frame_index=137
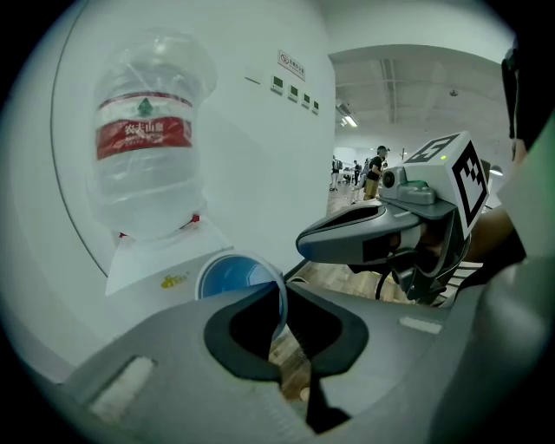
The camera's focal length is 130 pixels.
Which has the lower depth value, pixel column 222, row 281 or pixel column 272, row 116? Pixel column 222, row 281
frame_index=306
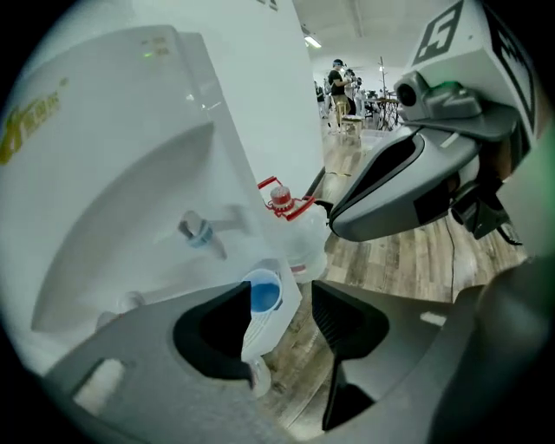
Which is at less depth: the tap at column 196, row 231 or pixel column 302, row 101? The tap at column 196, row 231
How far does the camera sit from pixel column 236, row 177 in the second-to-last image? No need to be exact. 545mm
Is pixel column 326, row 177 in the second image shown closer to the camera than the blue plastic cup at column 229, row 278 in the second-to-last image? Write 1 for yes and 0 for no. 0
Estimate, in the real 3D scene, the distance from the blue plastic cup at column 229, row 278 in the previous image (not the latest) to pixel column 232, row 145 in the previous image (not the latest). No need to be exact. 536mm
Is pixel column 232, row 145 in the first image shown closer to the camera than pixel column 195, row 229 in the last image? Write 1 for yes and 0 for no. 0
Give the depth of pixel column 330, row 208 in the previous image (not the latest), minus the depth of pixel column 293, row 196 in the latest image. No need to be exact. 2389mm
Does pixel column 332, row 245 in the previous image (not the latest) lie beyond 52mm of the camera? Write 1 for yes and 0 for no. 1
